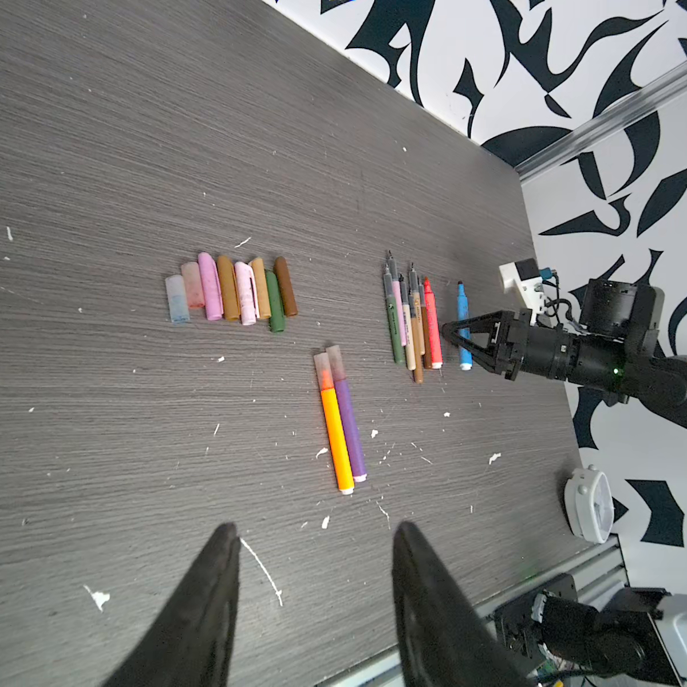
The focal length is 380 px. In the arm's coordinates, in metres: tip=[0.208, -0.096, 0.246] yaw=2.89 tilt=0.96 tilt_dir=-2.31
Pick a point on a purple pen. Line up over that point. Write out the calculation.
Purple pen: at (332, 351)
Spot straight below the gripper: (126, 503)
Error right in the image: about 0.189 m
Error up in the image: about 0.137 m
Image right, in the arm's axes = (cos(yaw), sin(yaw)) = (cos(2.89), sin(2.89)) = (-0.969, 0.249)
Image up, in the arm's axes = (-sin(yaw), cos(yaw)) = (-0.249, -0.969)
Move = error right * image right + error up * image up = 0.189 * (-0.969, 0.249) + 0.137 * (-0.249, -0.969) = (-0.217, -0.086) m
Target = tip + move = (0.208, -0.096) + (-0.217, -0.086) = (-0.009, -0.182) m
Distance to move = sqrt((-0.217)^2 + (-0.086)^2) = 0.233 m
Lined up to begin with (within 0.02 m)? 0.233 >= 0.02, so no
